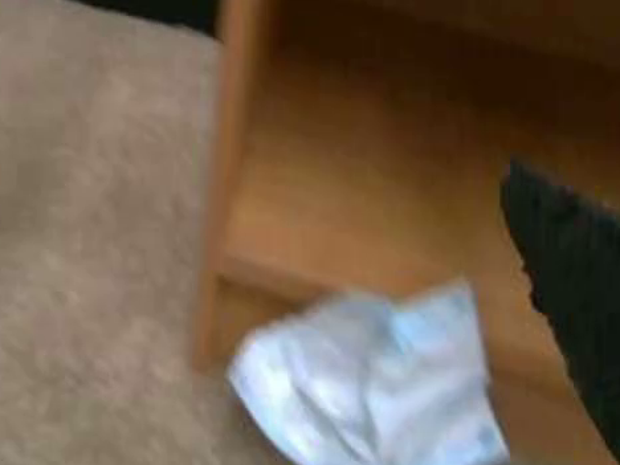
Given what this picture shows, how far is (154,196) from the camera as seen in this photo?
483mm

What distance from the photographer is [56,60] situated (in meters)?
0.565

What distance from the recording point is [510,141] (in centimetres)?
49.3

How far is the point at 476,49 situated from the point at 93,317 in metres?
0.365

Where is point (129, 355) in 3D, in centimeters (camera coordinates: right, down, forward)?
(-11.1, 5.7, 38.5)

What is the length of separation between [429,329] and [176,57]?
1.215 feet

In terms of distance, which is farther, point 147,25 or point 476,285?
point 147,25

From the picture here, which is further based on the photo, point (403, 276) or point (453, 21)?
point (453, 21)

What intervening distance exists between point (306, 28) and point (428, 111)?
0.380 feet

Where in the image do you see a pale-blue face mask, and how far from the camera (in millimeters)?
(371, 395), 360 millimeters

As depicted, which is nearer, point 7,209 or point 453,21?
point 7,209

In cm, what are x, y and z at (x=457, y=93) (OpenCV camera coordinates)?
(11.0, -8.1, 52.4)

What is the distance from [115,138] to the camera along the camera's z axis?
1.694ft

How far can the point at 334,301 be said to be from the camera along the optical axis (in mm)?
333

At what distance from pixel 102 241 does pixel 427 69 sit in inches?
10.96

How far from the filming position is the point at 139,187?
0.485 meters

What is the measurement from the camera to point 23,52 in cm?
55.7

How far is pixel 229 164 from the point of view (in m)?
0.329
